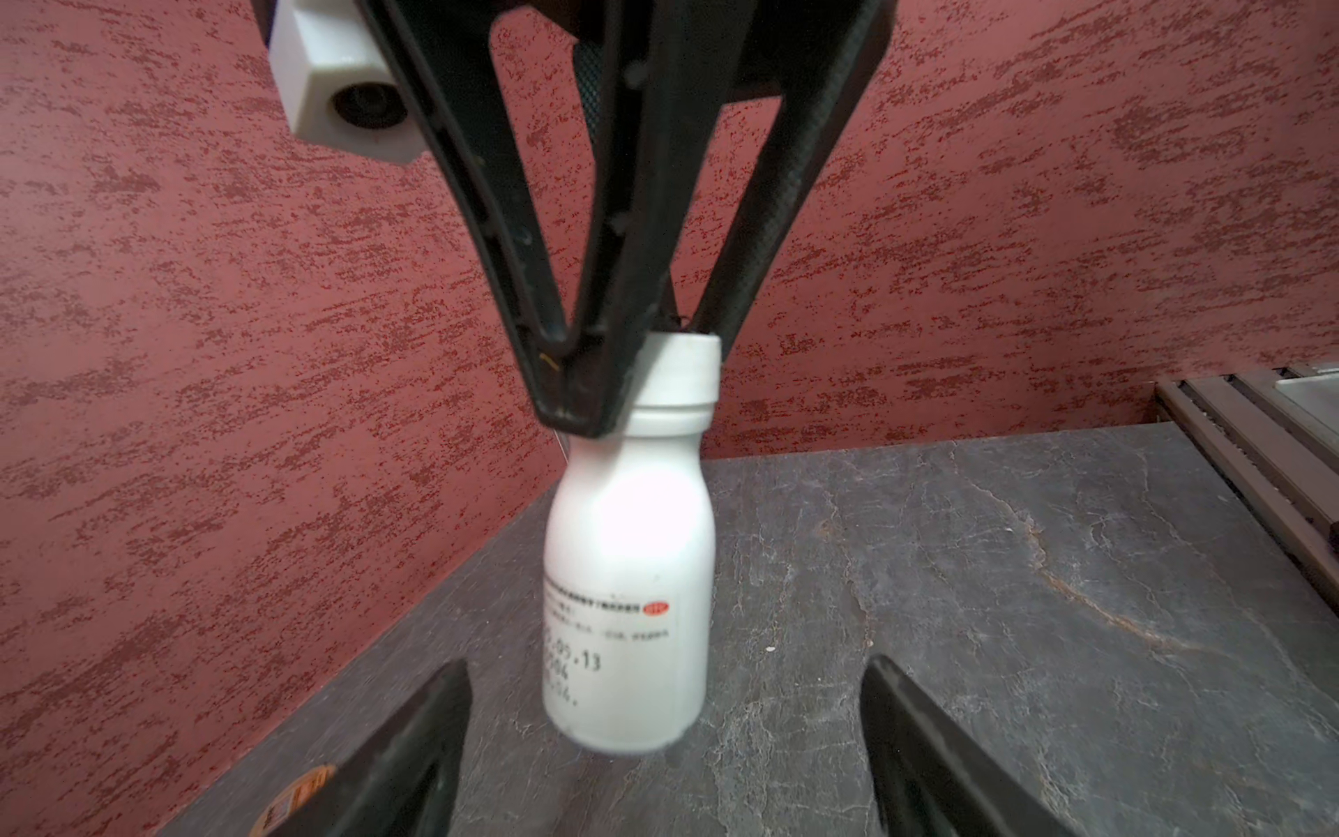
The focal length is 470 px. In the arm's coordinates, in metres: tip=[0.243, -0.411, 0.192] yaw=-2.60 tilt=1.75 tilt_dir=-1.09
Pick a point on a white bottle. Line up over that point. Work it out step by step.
White bottle: pixel (630, 542)
Spot straight below the gripper: (660, 688)
Offset right in the picture: about 0.005 m, ignoring height (the point only appears left of the landing spot because of the viewpoint)
Offset up in the picture: about -0.004 m
Picture right, in the arm's axes = (cos(yaw), sin(yaw)) = (cos(-2.60), sin(-2.60)) = (-0.857, -0.516)
Picture up, in the arm's axes = (-sin(yaw), cos(yaw)) = (0.516, -0.857)
Move = offset right * picture right + offset up * picture up = 0.005 * (-0.857, -0.516) + (-0.004) * (0.516, -0.857) = (-0.006, 0.001) m
Goal = tip + move = (0.243, -0.411) + (-0.006, 0.001) = (0.237, -0.410) m
Length of the move = sqrt((-0.006)^2 + 0.001^2) = 0.006 m
Already lined up (within 0.02 m)? 0.006 < 0.02, so yes
